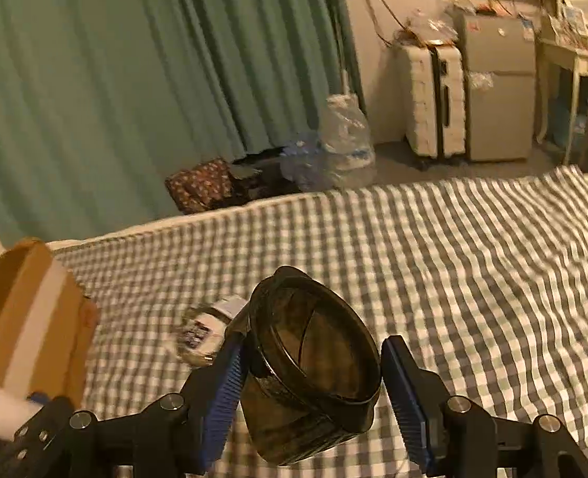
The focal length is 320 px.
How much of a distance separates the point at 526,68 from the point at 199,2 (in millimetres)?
1769

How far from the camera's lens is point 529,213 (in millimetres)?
313

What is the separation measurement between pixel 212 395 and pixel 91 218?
3.587 feet

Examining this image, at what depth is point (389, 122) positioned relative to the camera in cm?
174.4

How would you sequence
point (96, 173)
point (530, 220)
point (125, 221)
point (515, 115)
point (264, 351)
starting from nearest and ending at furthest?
point (264, 351), point (530, 220), point (96, 173), point (125, 221), point (515, 115)

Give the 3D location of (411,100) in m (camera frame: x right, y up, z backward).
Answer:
(0.538, 0.655, -1.345)

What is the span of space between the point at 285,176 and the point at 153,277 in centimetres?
123.1

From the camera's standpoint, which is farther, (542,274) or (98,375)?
(98,375)

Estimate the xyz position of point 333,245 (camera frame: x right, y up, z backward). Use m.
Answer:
(0.044, -0.007, -0.364)

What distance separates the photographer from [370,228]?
0.367 metres

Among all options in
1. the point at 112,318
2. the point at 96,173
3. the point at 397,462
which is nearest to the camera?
the point at 397,462

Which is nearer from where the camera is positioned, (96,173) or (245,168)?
(96,173)

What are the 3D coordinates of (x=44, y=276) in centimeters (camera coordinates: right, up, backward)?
(-29.7, -3.9, -29.7)

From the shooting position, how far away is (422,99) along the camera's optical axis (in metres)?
1.294

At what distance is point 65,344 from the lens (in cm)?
29.4

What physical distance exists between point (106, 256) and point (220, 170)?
1270 mm

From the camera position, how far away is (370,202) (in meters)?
0.389

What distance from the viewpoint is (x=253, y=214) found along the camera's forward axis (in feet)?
1.395

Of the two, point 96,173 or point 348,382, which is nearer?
point 348,382

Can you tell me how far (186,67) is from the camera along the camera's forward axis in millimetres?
1573

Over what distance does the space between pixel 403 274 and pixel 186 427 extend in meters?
0.281

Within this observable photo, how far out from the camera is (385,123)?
69.19 inches

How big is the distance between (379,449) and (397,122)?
1831 mm
